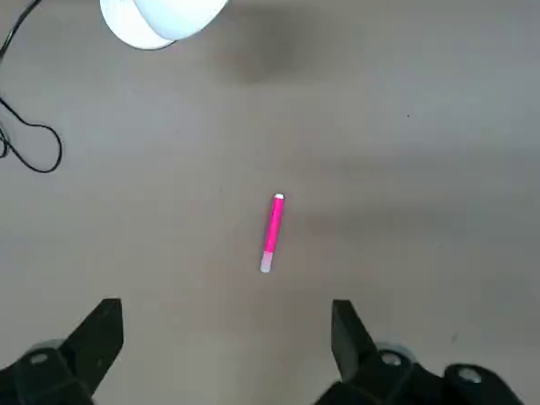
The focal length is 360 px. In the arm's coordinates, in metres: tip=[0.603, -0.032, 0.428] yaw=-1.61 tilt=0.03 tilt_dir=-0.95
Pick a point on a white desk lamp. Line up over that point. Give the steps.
White desk lamp: at (174, 1)
Where the gripper would land: (242, 192)
Error right in the picture ≈ -0.049 m
Error up in the picture ≈ 0.185 m
Picture right, in the arm's axes = (cos(yaw), sin(yaw)) = (cos(-1.61), sin(-1.61)) = (-0.039, -0.999)
Picture up, in the arm's axes = (-sin(yaw), cos(yaw)) = (0.999, -0.039)
Move = error right × picture right + error up × picture up = -0.049 × (-0.039, -0.999) + 0.185 × (0.999, -0.039) = (0.187, 0.042) m
Target = tip + move = (0.603, -0.032) + (0.187, 0.042) = (0.790, 0.010) m
Distance to move = √(0.187² + 0.042²) = 0.192 m
Lined up before the move (within 0.02 m)? 0.192 ≥ 0.02, so no
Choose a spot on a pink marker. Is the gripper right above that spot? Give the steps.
Pink marker: at (271, 234)
Where the gripper would land: (242, 192)
Error right in the picture ≈ 0.048 m
Error up in the picture ≈ -0.067 m
Picture right, in the arm's axes = (cos(yaw), sin(yaw)) = (cos(-1.61), sin(-1.61)) = (-0.039, -0.999)
Picture up, in the arm's axes = (-sin(yaw), cos(yaw)) = (0.999, -0.039)
Move = error right × picture right + error up × picture up = 0.048 × (-0.039, -0.999) + (-0.067) × (0.999, -0.039) = (-0.069, -0.045) m
Target = tip + move = (0.603, -0.032) + (-0.069, -0.045) = (0.534, -0.077) m
Distance to move = √((-0.069)² + (-0.045)²) = 0.082 m
Lined up (within 0.02 m)? 0.082 ≥ 0.02, so no
